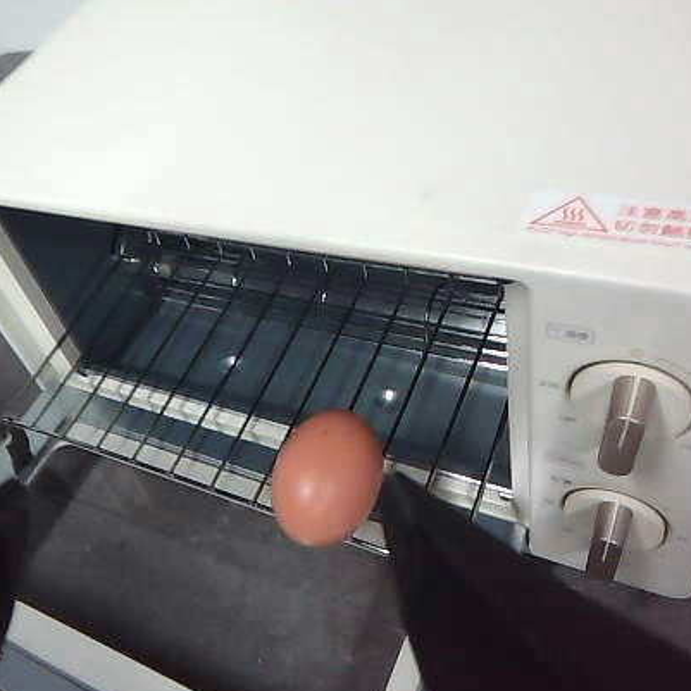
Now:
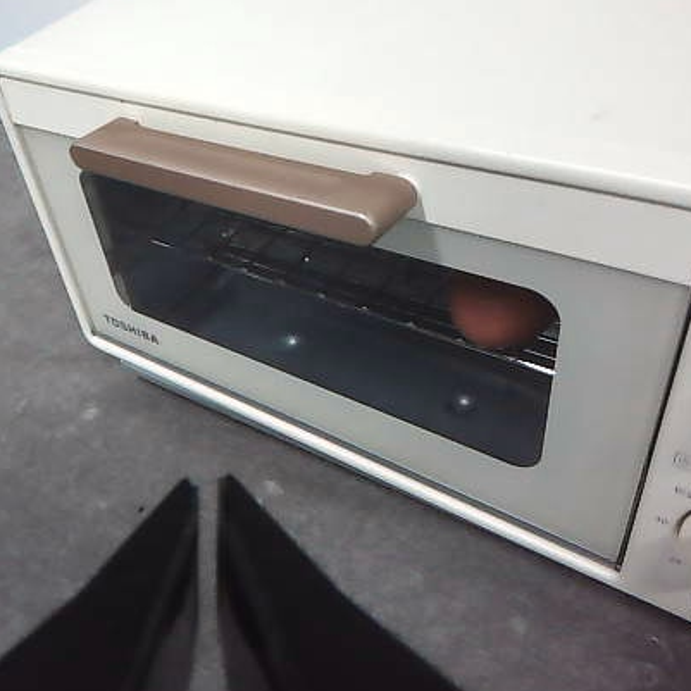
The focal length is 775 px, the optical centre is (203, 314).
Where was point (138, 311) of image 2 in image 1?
[85, 367]
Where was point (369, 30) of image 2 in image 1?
[237, 110]
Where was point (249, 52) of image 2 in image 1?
[134, 147]
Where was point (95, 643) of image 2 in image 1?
on the gripper
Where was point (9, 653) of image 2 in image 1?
on the gripper
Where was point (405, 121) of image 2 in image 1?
[273, 214]
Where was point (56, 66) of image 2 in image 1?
out of view
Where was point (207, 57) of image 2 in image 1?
[98, 157]
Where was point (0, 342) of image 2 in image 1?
out of view
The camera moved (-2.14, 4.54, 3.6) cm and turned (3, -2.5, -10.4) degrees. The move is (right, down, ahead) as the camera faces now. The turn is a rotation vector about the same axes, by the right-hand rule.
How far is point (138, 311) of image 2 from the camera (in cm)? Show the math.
Match in image 1: (85, 367)
Lens distortion: small
With the camera's turn undone = (85, 367) rotated by (-3, 2.5, 10.4) degrees = (108, 388)
Disparity in y = 388 − 311 = 77 px
Pixels from centre = 388 − 314 = 74 px
Depth = (focal length × move down − pixels from centre × move ahead) / disparity = (775 × 4.54 − 74 × 3.6) / 77 = (3518.5 − 266.4) / 77 = 3252.1 / 77 = 42.2 cm
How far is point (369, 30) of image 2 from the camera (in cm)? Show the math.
Match in image 1: (237, 110)
Lens distortion: small
With the camera's turn undone = (237, 110) rotated by (-3, 2.5, 10.4) degrees = (303, 164)
Disparity in y = 164 − 30 = 134 px
Pixels from centre = 164 − 314 = -150 px
Depth = (focal length × move down − pixels from centre × move ahead) / disparity = (775 × 4.54 − (-150) × 3.6) / 134 = (3518.5 − (-540)) / 134 = 4058.5 / 134 = 30.3 cm
